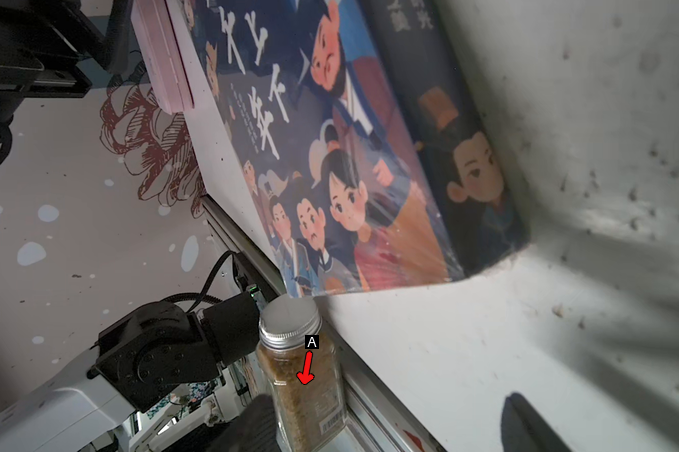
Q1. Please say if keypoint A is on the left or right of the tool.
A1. left

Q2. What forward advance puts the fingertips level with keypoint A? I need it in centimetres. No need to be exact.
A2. 10 centimetres

